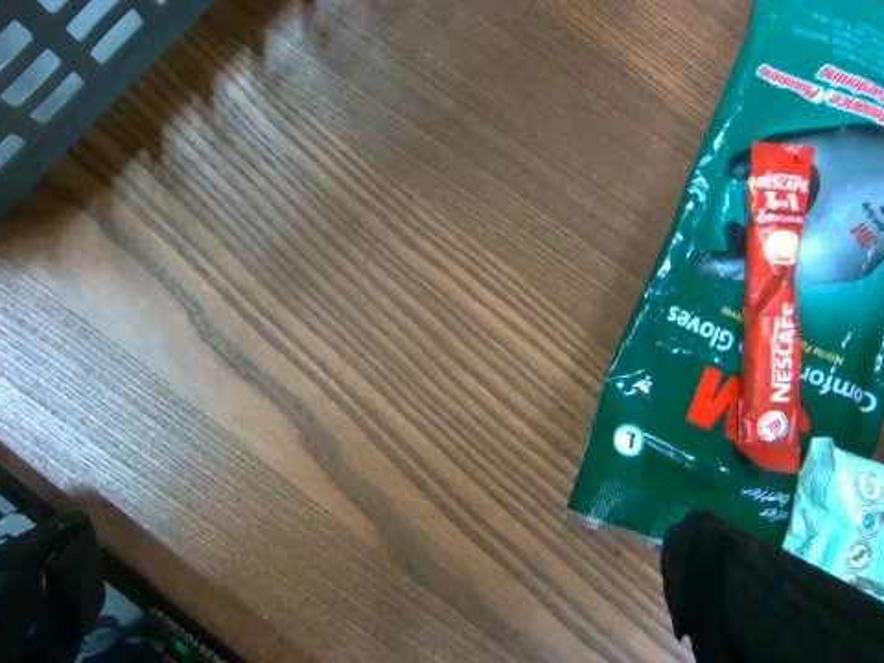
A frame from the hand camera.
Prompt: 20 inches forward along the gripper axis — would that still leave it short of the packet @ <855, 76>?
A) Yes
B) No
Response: B

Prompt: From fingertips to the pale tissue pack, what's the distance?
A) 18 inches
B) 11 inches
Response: B

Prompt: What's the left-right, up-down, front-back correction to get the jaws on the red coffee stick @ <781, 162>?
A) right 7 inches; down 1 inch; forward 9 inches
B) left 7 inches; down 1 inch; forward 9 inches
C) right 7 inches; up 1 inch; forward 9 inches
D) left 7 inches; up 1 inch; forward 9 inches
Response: C

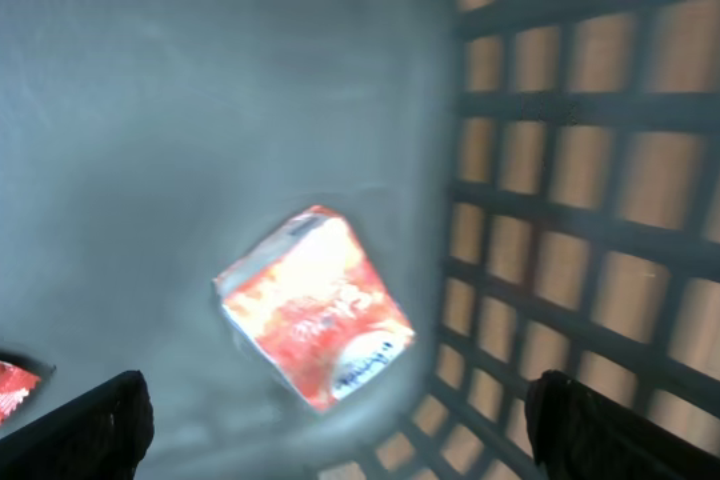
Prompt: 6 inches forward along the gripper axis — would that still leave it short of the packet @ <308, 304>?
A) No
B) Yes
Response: A

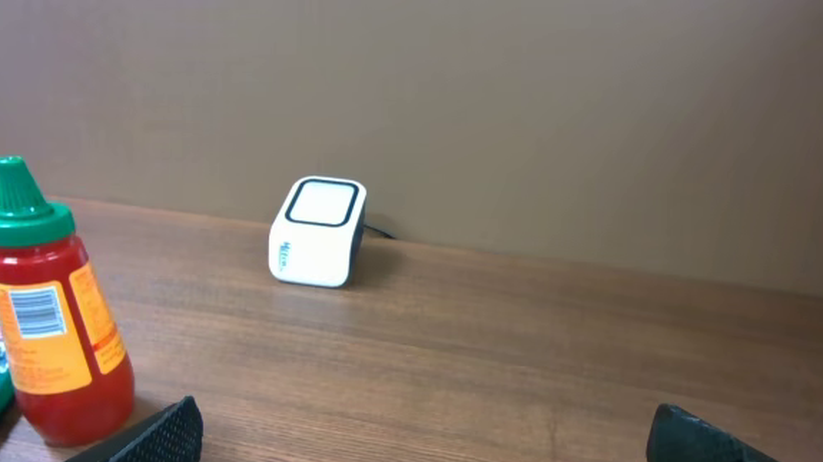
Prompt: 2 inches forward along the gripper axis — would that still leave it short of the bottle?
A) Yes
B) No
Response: A

